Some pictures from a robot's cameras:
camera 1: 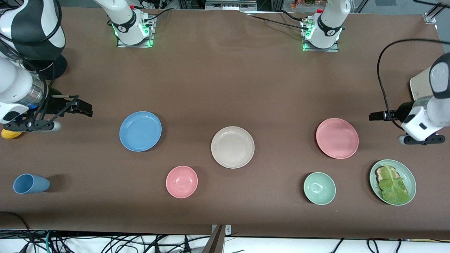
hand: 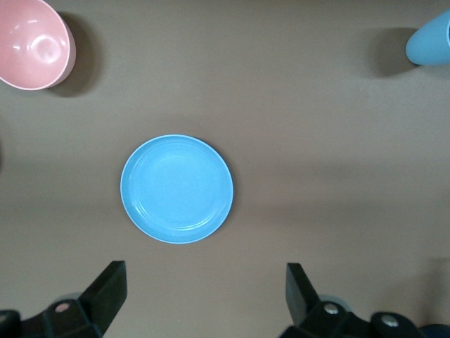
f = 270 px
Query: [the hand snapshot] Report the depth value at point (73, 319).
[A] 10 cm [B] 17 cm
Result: [A]
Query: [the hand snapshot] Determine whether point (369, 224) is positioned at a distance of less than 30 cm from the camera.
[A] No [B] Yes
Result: [A]
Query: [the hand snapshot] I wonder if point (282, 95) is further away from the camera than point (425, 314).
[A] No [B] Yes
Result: [A]
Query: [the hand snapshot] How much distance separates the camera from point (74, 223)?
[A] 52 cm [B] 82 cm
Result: [A]
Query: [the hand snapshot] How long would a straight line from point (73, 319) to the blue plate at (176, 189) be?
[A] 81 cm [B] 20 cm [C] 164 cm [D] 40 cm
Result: [D]
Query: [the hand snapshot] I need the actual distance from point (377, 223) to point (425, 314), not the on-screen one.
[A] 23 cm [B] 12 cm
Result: [A]
